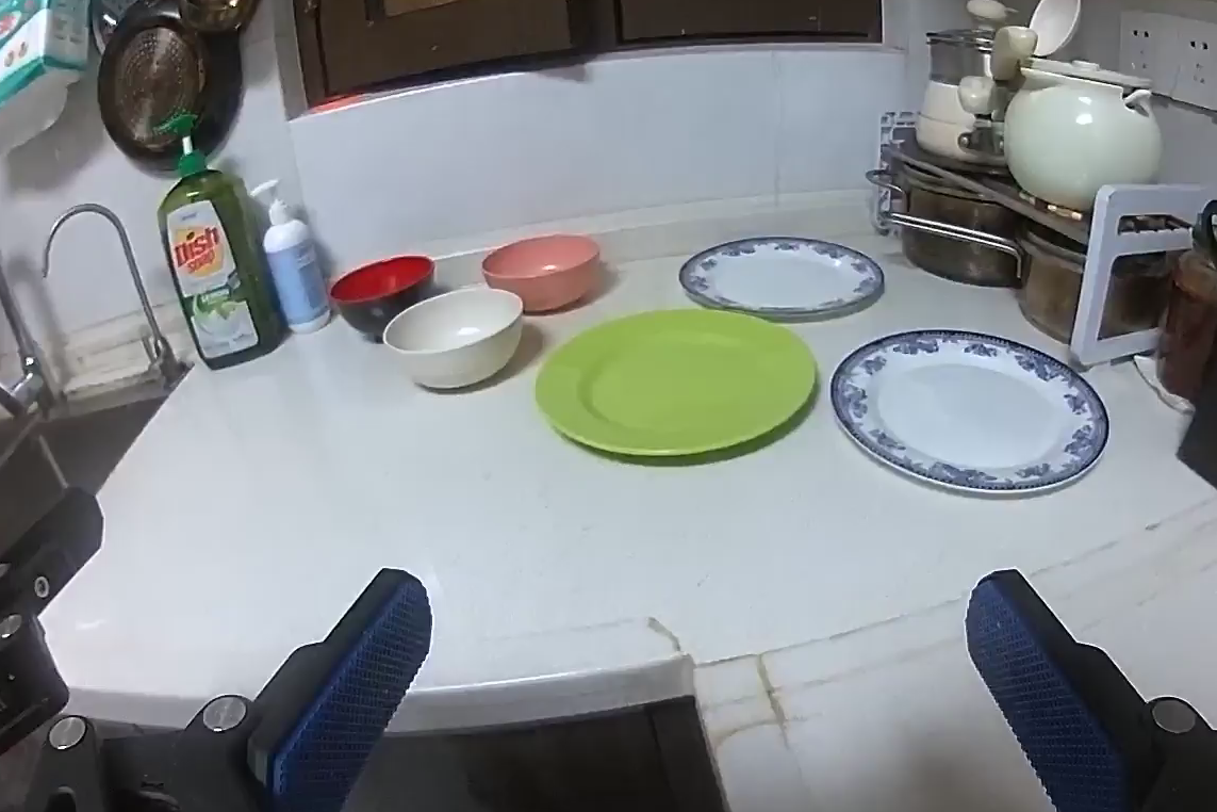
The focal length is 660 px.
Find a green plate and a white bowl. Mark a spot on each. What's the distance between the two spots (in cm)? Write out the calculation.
Green plate: pixel (668, 383), depth ≈ 51.0 cm
White bowl: pixel (466, 321), depth ≈ 58.1 cm
Offset across the image ≈ 19.9 cm
Depth offset = 58.1 − 51.0 = 7.1 cm
Straight-line distance = √(offset across the image² + depth offset²) = √(19.9² + 7.1²) = 21.1 cm
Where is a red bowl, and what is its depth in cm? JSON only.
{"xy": [378, 306], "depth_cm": 57.1}
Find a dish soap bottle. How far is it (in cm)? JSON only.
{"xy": [218, 268], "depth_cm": 54.8}
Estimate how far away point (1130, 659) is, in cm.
25.8
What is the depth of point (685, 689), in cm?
29.9
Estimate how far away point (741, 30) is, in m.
0.723
